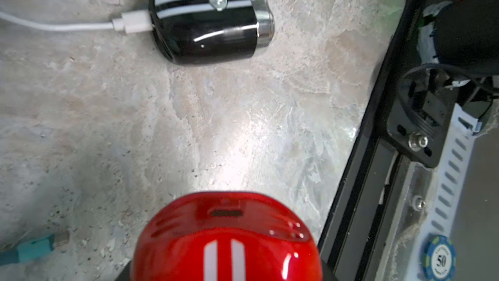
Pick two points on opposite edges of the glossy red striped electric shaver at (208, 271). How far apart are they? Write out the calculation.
Real size: about 5.2 cm
Edge pixels: (130, 271), (321, 271)
Apparent size = 321 - 130 = 191 px
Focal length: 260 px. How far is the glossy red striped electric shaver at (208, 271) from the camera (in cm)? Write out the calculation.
Distance = focal length * real size / apparent size = 260 * 5.2 / 191 = 7.1 cm
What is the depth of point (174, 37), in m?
0.141
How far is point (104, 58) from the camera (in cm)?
15.1
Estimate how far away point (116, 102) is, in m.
0.152
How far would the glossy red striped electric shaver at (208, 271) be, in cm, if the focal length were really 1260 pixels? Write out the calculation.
Distance = focal length * real size / apparent size = 1260 * 5.2 / 191 = 34.3 cm
